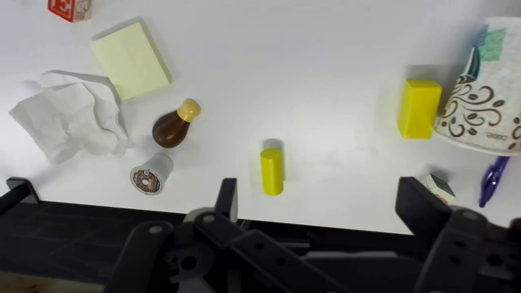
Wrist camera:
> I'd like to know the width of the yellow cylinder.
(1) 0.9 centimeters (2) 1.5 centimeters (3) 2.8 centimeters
(3) 2.8 centimeters
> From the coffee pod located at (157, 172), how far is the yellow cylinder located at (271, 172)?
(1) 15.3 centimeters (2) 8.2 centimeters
(1) 15.3 centimeters
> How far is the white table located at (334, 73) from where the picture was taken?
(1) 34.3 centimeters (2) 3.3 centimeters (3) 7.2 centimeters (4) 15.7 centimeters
(1) 34.3 centimeters
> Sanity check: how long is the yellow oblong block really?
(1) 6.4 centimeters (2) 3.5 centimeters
(1) 6.4 centimeters
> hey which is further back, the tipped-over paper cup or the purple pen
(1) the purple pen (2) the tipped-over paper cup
(1) the purple pen
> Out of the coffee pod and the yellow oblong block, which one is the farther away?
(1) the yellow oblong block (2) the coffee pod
(2) the coffee pod
